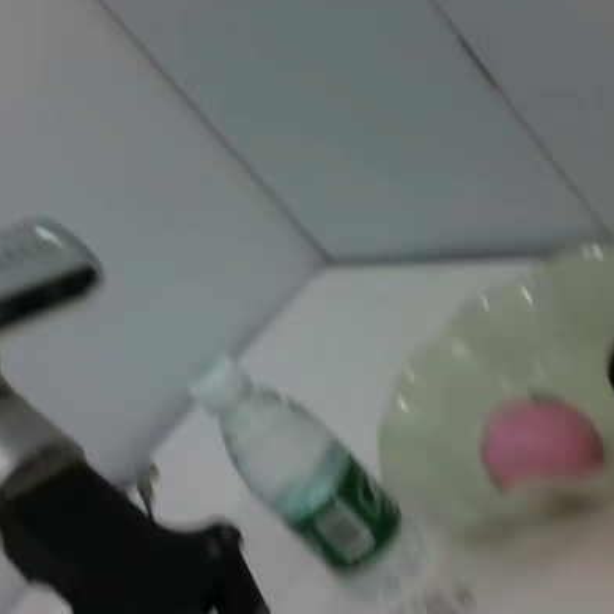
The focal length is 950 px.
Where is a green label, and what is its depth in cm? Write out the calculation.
Pixel: (355, 520)
Edge pixels: (319, 553), (380, 489)
Size in the image = sqrt((380 - 319)^2 + (553 - 489)^2) = 88 px
True size: about 5.2 cm
Depth = focal length * true size / size in the image = 950 * 5.2 / 88 = 56.1 cm
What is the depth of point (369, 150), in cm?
84.7
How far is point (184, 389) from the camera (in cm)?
103.4
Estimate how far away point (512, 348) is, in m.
0.645
